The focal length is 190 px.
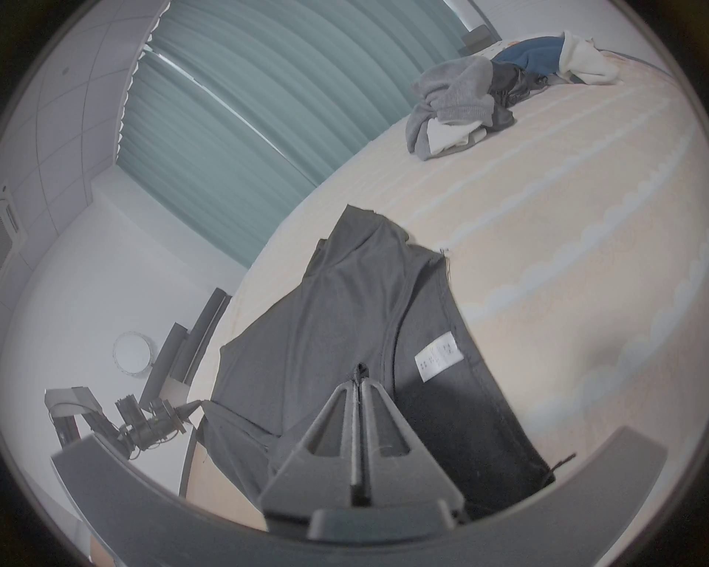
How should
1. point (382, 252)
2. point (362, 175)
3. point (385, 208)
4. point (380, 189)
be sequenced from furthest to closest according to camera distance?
point (362, 175) → point (380, 189) → point (385, 208) → point (382, 252)

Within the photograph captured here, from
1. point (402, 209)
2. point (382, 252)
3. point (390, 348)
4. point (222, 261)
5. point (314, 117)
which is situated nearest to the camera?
point (390, 348)

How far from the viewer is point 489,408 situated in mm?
81

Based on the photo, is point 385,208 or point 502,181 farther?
point 385,208

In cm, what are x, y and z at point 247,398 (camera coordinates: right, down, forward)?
(-17.3, 18.8, 25.9)

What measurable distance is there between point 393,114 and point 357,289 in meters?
1.439

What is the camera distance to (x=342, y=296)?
0.790ft

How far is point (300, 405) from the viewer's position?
7.07 inches

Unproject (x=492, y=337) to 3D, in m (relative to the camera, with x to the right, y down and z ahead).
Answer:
(0.089, 0.035, 0.105)

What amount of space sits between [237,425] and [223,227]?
7.858ft

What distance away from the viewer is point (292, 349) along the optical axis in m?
0.247

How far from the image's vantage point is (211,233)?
2.054 metres

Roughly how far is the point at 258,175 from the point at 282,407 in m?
1.855

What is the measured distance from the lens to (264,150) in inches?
50.72

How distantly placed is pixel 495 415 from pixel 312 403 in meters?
0.157

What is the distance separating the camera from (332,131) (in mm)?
1168

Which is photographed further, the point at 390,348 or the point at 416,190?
the point at 416,190

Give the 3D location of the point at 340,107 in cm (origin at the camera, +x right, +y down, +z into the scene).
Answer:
(-9.2, -121.1, 102.1)

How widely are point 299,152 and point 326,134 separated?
26.2 centimetres

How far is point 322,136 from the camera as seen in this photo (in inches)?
47.13

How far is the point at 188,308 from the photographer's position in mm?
1817

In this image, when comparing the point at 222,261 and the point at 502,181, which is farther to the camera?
the point at 222,261

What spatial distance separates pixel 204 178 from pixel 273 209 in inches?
33.16
